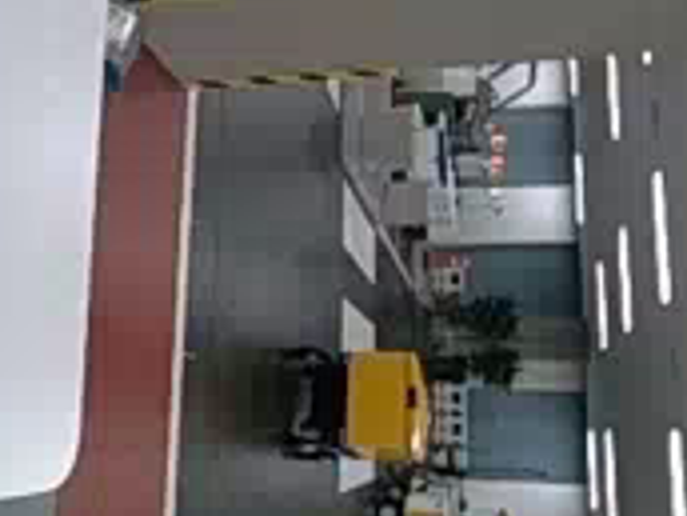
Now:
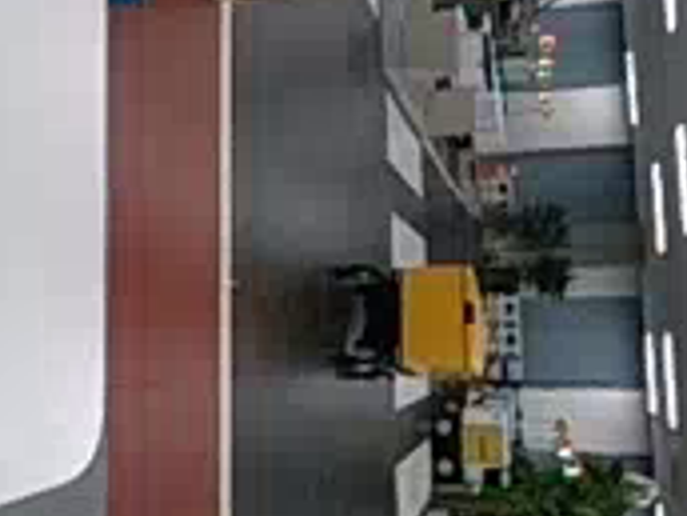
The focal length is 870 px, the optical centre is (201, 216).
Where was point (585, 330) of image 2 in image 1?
[529, 422]
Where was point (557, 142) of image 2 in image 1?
[508, 236]
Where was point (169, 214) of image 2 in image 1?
[129, 287]
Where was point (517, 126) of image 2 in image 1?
[469, 219]
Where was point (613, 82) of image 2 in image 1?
[562, 182]
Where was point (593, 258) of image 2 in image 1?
[539, 351]
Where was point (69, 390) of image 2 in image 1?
[55, 421]
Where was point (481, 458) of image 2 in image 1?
out of view
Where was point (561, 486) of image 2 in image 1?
out of view
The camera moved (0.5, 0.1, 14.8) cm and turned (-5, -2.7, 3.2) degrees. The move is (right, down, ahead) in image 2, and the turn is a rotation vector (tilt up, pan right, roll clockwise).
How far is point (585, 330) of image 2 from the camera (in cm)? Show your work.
In image 1: (529, 422)
Lens distortion: small
With the camera's turn undone = (529, 422) rotated by (5, 2.7, -3.2) degrees = (580, 327)
Disparity in x = 580 - 585 = -5 px, too small to triangulate
Depth ≈ 1337.0 cm
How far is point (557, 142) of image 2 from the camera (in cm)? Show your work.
In image 1: (508, 236)
Lens distortion: small
With the camera's turn undone = (508, 236) rotated by (5, 2.7, -3.2) degrees = (554, 141)
Disparity in x = 554 - 557 = -3 px, too small to triangulate
Depth ≈ 1333.2 cm
